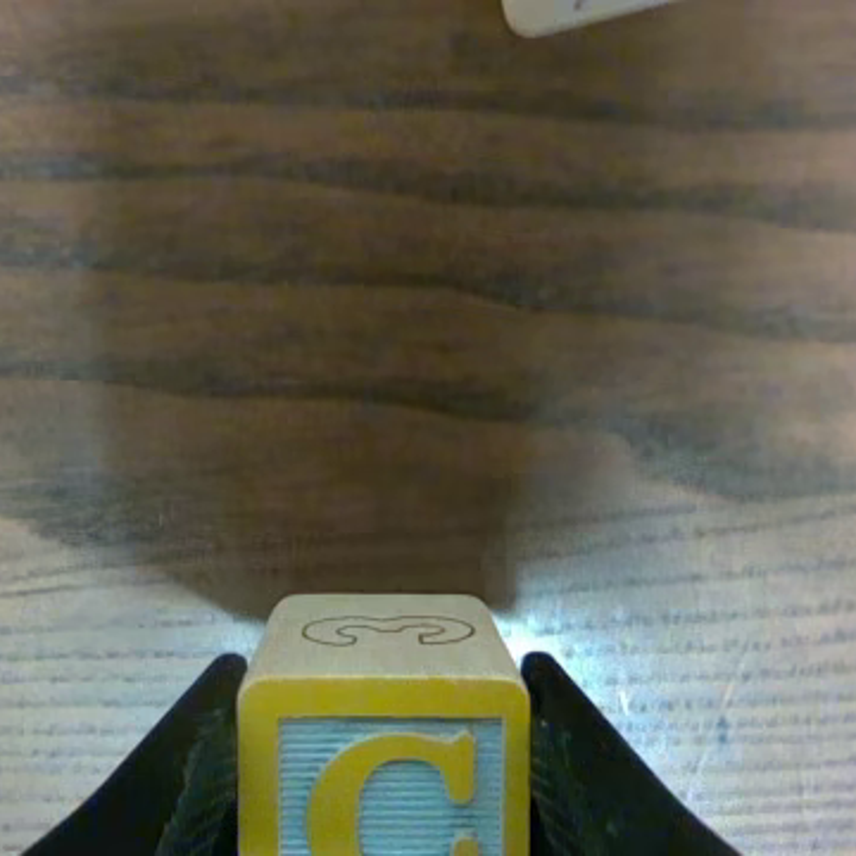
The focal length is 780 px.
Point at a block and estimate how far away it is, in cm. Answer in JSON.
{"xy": [381, 697], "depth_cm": 7.6}
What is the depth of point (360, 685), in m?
0.08
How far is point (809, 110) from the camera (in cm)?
9.0
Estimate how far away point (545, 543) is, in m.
0.10
